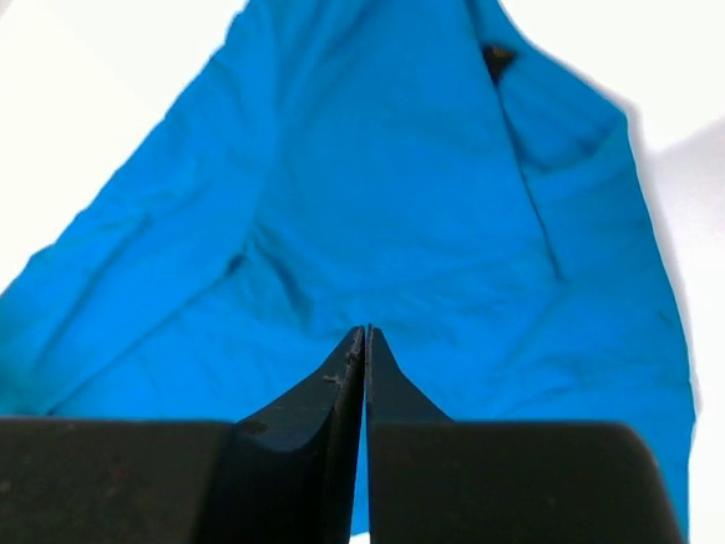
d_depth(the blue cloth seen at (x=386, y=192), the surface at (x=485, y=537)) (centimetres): 25.5
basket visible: No.
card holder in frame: No.
